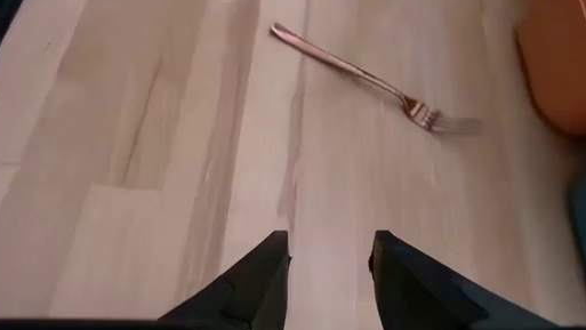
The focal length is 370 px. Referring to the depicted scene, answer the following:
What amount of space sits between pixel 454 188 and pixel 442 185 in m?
0.01

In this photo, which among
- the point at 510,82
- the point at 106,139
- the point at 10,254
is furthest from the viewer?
the point at 510,82

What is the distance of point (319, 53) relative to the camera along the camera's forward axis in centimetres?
32.8

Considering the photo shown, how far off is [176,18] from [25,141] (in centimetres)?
15.1

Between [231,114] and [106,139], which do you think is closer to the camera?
[106,139]

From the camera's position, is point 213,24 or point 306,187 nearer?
point 306,187

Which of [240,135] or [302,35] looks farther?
[302,35]

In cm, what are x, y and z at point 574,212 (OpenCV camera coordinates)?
(23.3, 4.0, 30.1)

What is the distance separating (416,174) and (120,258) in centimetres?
22.4

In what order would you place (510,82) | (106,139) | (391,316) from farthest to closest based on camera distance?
(510,82) → (106,139) → (391,316)

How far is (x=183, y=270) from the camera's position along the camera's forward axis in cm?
23.3

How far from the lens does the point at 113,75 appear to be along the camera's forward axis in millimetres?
282

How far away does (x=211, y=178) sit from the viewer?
0.26m

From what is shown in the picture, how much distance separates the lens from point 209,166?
267 mm

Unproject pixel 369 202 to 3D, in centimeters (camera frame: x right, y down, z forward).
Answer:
(5.8, 2.9, 27.9)

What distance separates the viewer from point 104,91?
275 millimetres

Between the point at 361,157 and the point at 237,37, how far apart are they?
0.485 ft

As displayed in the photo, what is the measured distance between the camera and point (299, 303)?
238 mm

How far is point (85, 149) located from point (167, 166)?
0.06 m

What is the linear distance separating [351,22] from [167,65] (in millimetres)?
175

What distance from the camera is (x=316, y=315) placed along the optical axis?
237mm

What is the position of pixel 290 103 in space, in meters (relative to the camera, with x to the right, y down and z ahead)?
(-0.002, -0.050, 0.303)

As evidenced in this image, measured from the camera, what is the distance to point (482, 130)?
1.086 feet
